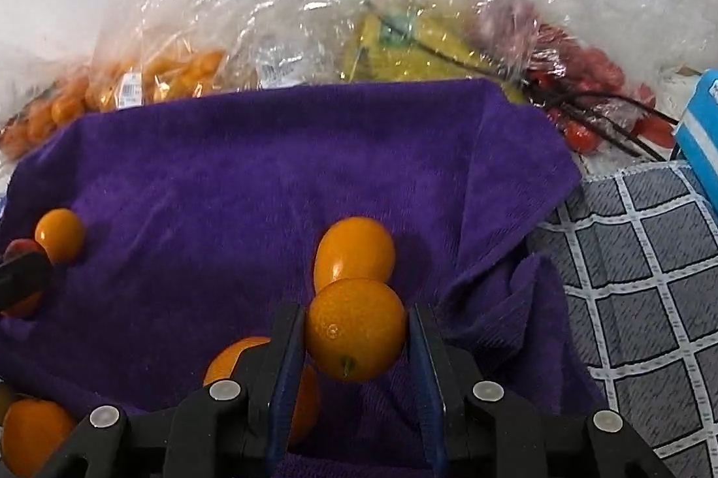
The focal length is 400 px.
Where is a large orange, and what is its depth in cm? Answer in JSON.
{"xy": [354, 320], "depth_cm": 10.7}
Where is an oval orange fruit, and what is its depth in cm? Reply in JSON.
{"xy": [357, 247], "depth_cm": 15.5}
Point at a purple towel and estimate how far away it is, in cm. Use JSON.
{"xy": [205, 206], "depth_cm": 22.6}
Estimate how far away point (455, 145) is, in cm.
21.4
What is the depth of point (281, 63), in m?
0.27
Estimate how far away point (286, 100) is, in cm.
24.2
